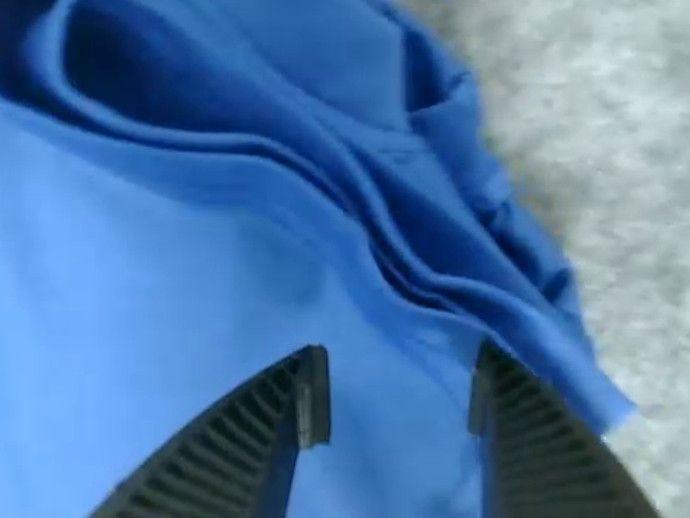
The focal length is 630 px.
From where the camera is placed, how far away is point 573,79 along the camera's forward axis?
143mm

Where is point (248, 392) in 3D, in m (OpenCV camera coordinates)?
(-0.017, 0.024, 0.114)

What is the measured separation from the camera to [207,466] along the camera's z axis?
9.6 centimetres

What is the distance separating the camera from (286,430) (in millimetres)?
110

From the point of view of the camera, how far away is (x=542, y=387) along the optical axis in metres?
0.113

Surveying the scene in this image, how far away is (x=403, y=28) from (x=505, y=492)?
91mm

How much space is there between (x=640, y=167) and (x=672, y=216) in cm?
1.6

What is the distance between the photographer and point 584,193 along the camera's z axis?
153 mm

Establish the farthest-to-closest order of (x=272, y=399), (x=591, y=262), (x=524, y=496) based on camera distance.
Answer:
(x=591, y=262)
(x=272, y=399)
(x=524, y=496)

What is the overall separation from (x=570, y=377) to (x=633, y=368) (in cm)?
3.9

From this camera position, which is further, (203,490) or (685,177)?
(685,177)

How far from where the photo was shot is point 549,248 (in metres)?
0.145

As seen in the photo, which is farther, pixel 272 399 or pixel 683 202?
pixel 683 202

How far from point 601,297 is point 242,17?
0.110 metres

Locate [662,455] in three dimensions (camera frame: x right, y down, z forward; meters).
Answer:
(0.092, 0.057, 0.180)

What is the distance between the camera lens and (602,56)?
14.1 cm

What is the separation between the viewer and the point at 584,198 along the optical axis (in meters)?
0.153

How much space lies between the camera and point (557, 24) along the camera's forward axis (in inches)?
5.47

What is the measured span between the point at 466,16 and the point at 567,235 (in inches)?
2.30

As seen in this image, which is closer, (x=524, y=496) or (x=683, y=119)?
(x=524, y=496)

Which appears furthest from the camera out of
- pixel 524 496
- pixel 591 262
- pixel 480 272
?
pixel 591 262

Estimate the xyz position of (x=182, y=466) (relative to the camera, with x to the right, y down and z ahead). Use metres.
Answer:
(-0.024, 0.031, 0.095)
